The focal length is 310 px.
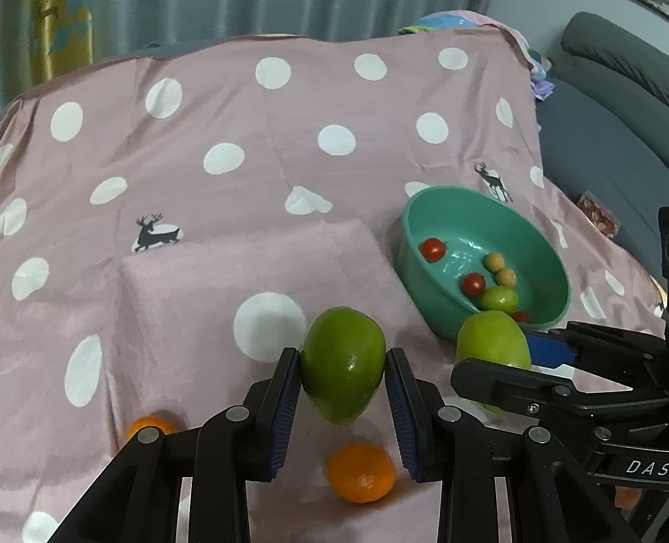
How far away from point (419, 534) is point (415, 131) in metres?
0.62

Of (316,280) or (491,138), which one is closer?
(316,280)

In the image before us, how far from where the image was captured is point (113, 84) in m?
0.34

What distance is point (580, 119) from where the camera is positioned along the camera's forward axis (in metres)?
0.57

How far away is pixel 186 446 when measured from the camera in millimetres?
66

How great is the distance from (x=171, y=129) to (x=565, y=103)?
0.99 m

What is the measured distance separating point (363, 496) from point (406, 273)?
0.671 ft

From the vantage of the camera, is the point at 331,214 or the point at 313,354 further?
the point at 331,214

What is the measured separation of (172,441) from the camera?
67mm

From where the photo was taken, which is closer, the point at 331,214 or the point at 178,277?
the point at 178,277

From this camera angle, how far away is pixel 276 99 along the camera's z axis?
0.49m

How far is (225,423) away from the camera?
0.239ft

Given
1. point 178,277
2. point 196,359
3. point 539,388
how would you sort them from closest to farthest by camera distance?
point 539,388
point 196,359
point 178,277

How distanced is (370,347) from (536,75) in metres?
0.95

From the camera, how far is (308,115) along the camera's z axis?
0.51 meters

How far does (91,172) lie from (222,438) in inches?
21.61

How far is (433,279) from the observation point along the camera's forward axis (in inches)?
9.53

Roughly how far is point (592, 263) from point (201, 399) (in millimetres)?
722

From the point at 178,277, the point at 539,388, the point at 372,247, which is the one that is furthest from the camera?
the point at 372,247

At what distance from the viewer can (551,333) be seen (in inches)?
5.42

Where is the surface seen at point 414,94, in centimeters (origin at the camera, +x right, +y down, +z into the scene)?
(16.4, -37.0, 54.6)

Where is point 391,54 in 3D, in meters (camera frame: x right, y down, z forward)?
(0.119, -0.471, 0.532)

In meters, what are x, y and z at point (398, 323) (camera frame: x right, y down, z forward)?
(0.059, 0.048, 0.274)
